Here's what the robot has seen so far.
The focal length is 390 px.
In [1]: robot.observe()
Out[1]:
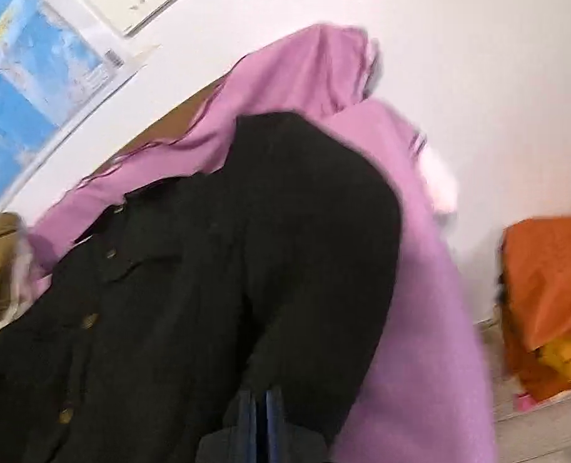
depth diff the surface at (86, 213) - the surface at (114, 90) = 103 millimetres
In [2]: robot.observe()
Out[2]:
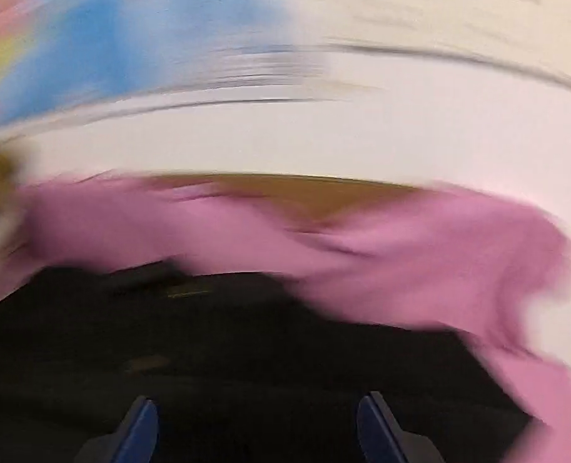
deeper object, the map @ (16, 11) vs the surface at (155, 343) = the map @ (16, 11)
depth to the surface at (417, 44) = 255 millimetres
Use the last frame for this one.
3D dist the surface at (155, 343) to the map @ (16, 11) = 387 millimetres
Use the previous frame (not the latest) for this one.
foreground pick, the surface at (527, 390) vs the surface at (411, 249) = the surface at (411, 249)
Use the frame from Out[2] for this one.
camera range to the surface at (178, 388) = 210 millimetres
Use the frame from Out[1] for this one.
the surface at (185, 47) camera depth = 424 millimetres
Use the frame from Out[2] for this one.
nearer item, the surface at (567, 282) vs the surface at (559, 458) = the surface at (559, 458)
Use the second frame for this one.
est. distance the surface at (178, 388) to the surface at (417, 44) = 293 millimetres
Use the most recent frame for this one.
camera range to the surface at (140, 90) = 328 millimetres
